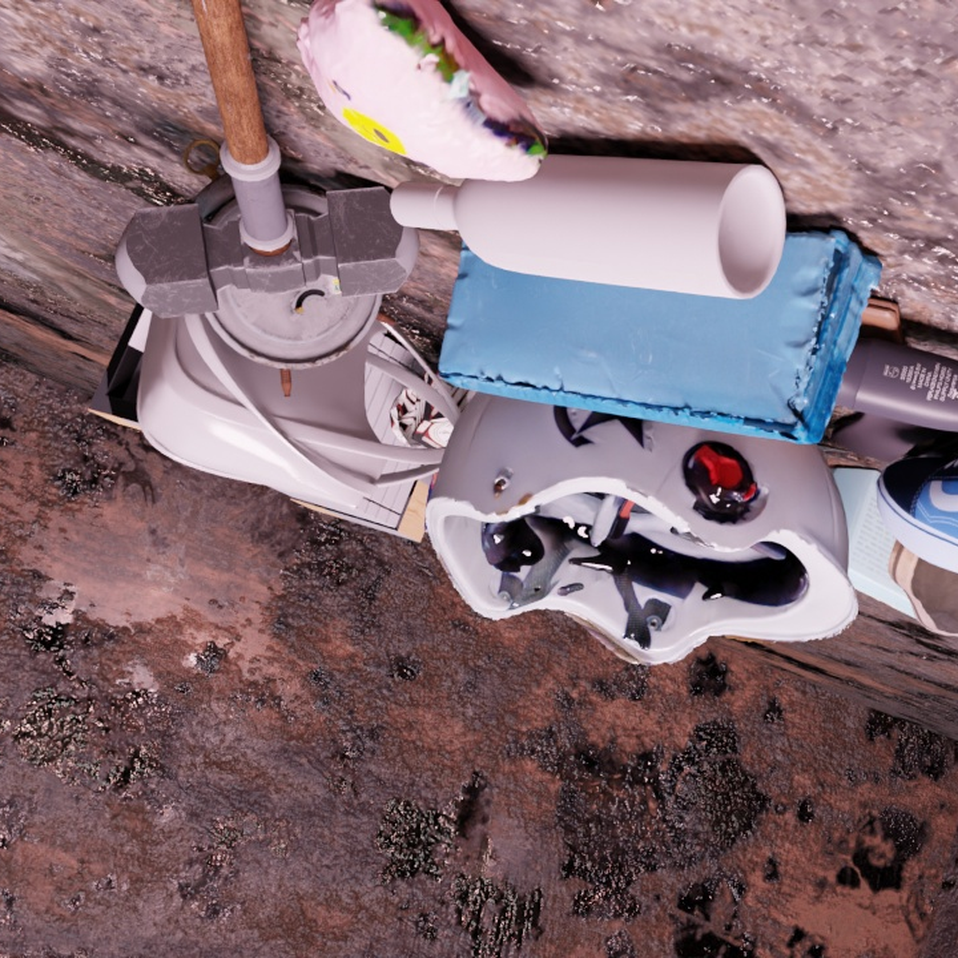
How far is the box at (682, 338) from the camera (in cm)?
57.2
